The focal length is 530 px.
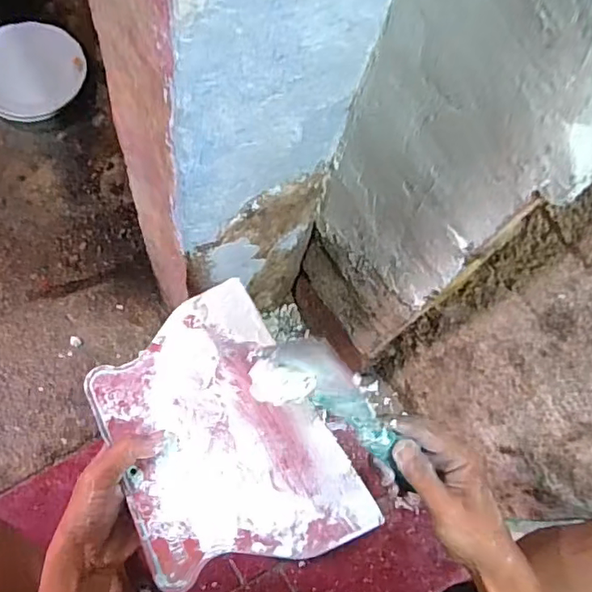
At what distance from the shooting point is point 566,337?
0.515m

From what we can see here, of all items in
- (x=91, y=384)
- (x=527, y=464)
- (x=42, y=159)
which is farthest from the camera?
(x=42, y=159)

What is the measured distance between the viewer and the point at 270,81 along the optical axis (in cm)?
42.2

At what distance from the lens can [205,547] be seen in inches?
11.88

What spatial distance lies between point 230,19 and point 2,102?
0.841 m

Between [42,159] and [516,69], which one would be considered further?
[42,159]

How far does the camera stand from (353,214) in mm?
622

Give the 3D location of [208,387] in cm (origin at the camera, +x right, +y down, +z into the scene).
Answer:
(-6.4, 6.6, 36.7)

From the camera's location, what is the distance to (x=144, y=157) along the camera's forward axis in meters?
0.521

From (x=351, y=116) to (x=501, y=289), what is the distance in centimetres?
21.4

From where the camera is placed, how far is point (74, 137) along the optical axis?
101.7 centimetres

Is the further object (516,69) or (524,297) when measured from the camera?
(524,297)

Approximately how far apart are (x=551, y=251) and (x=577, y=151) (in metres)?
0.124

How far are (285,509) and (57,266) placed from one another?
2.348ft

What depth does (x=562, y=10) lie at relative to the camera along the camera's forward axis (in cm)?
35.6

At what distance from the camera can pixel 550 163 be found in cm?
40.0

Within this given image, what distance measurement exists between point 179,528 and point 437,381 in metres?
0.484

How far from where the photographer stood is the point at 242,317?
397 mm

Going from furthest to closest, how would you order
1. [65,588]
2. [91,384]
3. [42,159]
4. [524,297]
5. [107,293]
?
[42,159] > [107,293] > [524,297] > [91,384] > [65,588]

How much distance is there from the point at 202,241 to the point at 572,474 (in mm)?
458

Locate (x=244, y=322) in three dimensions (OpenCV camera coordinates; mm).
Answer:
(-40, 22, 395)

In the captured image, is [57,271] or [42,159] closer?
[57,271]

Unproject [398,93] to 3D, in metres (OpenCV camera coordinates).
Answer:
(0.072, -0.149, 0.478)
